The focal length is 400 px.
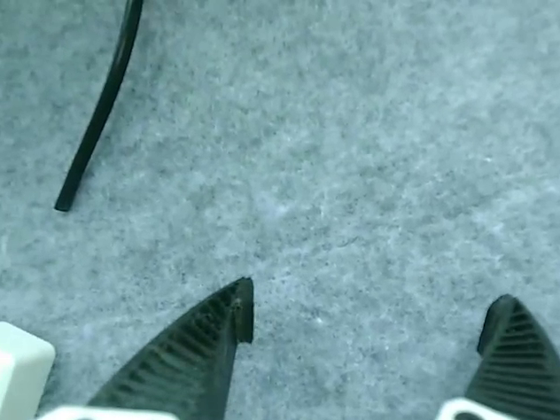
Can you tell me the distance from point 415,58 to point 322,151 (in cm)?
4.4

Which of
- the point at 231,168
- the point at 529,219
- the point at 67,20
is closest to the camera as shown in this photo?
the point at 529,219

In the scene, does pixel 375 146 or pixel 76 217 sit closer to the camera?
pixel 375 146

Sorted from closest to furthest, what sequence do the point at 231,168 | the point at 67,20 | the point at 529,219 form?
1. the point at 529,219
2. the point at 231,168
3. the point at 67,20

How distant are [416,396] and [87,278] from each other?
0.12 meters

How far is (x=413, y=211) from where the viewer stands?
0.13m

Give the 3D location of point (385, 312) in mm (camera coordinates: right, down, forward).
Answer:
(34, 33, 129)

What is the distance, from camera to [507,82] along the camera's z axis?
129 mm

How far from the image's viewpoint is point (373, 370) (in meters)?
0.13

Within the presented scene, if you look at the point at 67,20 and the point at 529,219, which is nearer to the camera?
the point at 529,219

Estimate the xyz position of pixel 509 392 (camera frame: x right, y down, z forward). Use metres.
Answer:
(0.046, 0.036, 0.078)

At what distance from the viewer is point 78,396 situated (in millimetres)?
149

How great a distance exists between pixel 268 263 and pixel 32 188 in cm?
10.2

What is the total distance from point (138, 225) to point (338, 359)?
0.284 feet

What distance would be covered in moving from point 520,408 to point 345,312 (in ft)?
0.20

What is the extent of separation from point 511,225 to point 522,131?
0.100ft

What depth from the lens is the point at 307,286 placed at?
135mm

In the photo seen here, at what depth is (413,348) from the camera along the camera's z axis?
12.6 cm

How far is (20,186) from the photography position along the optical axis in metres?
0.16

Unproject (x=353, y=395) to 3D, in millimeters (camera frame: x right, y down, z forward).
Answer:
(24, 60, 129)

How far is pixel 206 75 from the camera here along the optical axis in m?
0.15

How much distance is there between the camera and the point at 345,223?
0.14m

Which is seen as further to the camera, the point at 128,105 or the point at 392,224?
the point at 128,105
